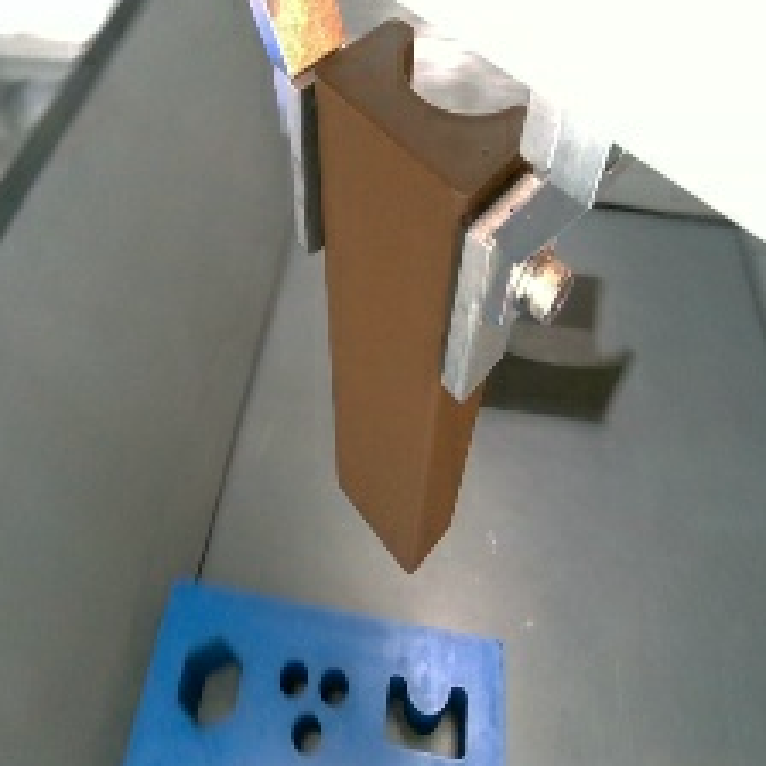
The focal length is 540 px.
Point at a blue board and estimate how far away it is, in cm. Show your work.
Pixel: (323, 719)
Edges: (141, 707), (500, 707)
Apparent size = 500 - 141 = 359 px
Physical size ~ 22.8 cm
Depth = focal length * physical size / apparent size = 540 * 22.8 / 359 = 34.3 cm
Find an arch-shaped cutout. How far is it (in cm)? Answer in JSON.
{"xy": [442, 736], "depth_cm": 37.0}
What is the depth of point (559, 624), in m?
0.407
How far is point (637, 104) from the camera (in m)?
0.073
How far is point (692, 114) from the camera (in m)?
0.068
